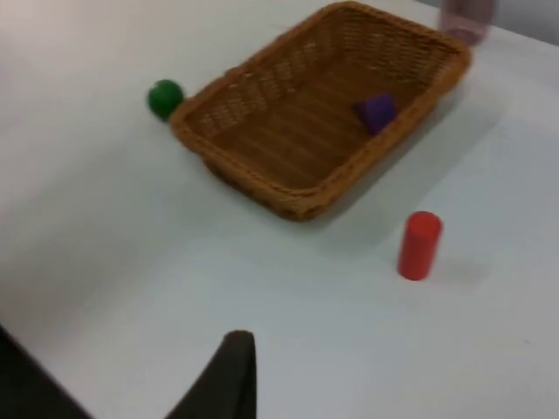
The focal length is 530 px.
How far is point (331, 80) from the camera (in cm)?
64.8
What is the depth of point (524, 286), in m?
0.453
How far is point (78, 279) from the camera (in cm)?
47.0
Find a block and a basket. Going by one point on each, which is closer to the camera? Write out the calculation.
Block: pixel (377, 110), depth ≈ 54.3 cm
Basket: pixel (376, 153), depth ≈ 48.3 cm
Compare the depths: 48.3 < 54.3
Closer to the camera: basket
